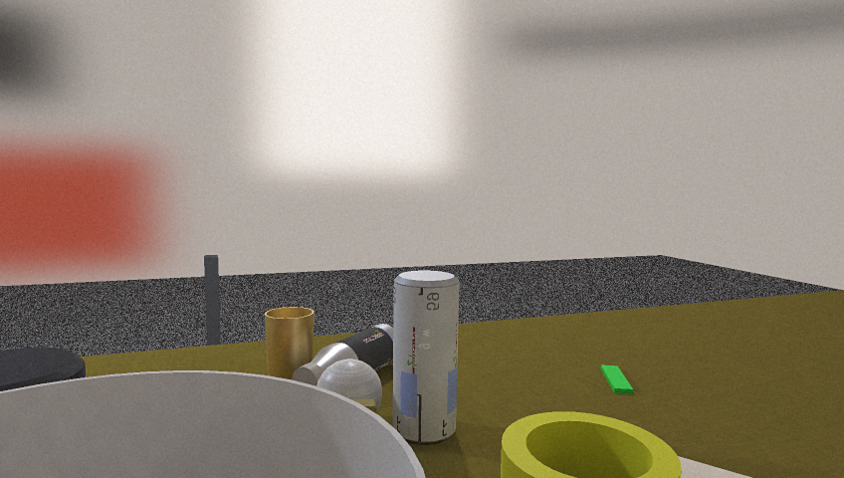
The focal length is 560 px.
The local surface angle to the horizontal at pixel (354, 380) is 48°.
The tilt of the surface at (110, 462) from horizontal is 85°.
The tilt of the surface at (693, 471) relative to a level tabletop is 0°.
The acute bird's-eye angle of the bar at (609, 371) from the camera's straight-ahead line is 7°.
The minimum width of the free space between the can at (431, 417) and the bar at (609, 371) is 0.185 m.
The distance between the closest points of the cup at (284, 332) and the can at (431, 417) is 0.124 m.
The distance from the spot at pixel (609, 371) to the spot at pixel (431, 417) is 0.256 m.
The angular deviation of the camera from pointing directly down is 83°.
